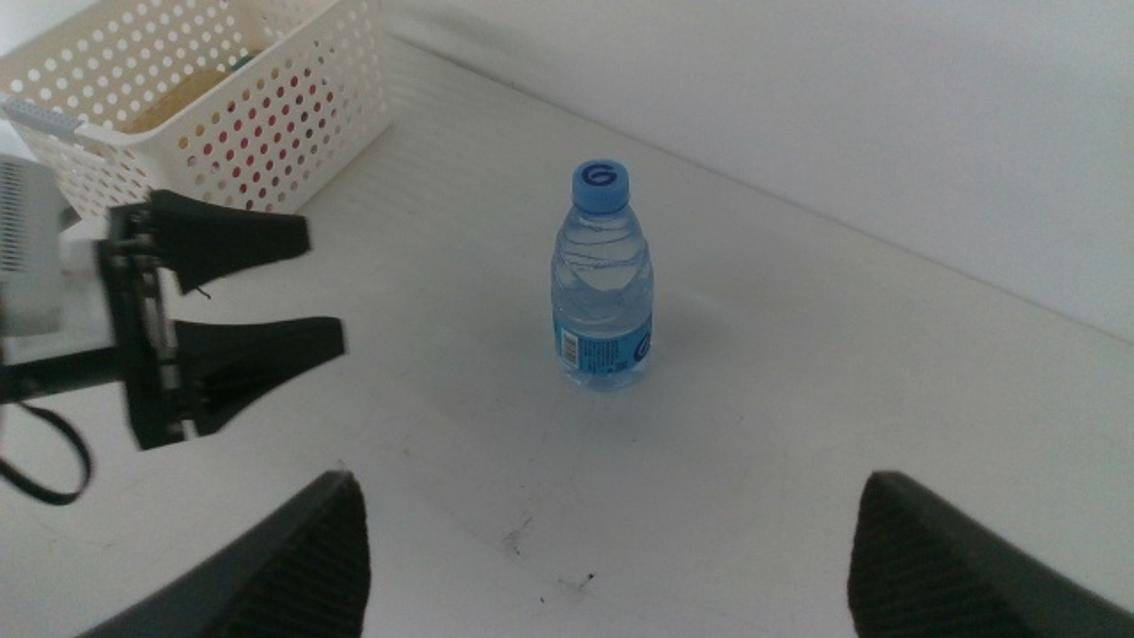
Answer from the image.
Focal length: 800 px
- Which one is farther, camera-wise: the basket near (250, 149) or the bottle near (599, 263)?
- The basket.
